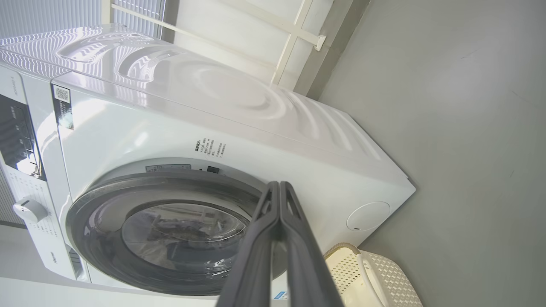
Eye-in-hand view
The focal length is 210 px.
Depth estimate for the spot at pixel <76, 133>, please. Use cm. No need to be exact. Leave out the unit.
30
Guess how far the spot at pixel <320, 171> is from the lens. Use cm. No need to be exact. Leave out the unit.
39
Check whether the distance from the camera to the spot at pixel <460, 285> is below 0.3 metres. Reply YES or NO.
NO.
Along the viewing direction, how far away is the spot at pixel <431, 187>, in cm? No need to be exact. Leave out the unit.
45
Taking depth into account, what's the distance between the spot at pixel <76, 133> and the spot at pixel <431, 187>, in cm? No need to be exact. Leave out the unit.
67
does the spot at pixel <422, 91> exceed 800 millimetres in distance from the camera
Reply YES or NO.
NO.
